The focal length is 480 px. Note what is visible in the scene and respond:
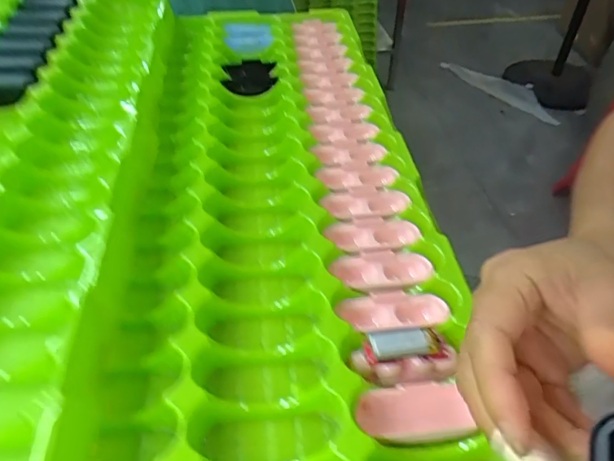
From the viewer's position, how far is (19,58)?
0.406 metres

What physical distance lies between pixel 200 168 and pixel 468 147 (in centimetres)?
130.6

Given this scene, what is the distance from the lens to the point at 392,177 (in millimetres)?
361

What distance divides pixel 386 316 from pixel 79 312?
161 millimetres

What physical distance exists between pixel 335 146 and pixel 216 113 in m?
0.105

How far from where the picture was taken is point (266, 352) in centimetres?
26.4

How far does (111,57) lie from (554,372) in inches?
17.09

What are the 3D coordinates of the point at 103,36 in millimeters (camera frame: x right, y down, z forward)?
(-199, -190, 471)

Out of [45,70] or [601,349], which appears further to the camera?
[45,70]

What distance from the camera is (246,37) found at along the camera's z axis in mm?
505

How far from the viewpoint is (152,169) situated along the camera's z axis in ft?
1.238

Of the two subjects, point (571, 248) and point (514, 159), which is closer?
point (571, 248)

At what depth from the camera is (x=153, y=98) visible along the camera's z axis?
411mm

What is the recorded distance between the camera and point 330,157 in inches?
14.72

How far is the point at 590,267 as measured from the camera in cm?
19.8

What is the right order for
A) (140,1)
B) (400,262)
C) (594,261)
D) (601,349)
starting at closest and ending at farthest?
1. (601,349)
2. (594,261)
3. (400,262)
4. (140,1)

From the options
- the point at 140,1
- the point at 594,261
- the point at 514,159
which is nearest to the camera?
the point at 594,261

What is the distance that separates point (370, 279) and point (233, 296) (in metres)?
0.086

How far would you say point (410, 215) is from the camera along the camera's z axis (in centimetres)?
32.5

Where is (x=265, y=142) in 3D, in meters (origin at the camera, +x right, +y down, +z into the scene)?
(-0.035, -0.072, 0.398)

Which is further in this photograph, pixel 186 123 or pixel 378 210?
pixel 186 123

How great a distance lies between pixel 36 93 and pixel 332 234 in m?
0.256

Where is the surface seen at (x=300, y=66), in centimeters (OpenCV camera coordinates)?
(-0.6, -15.6, 45.8)
